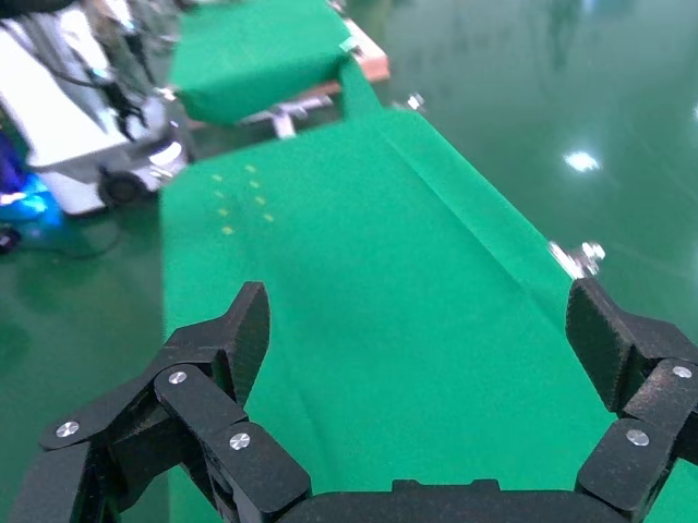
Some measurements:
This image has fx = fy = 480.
What's the z-distance of point (442, 469) from the camera in meters? 0.487
What's the z-distance of point (85, 121) from the camera in meters? 1.764
What's the z-distance of point (345, 403) from the camera in meters? 0.563
What's the z-distance of point (335, 72) from the camera in meters? 1.377
What's the z-distance of point (383, 197) from the camera in meters? 0.829
What's the z-distance of point (615, 184) from the camera in meters? 1.504
what depth is point (377, 177) at
Answer in meters. 0.876
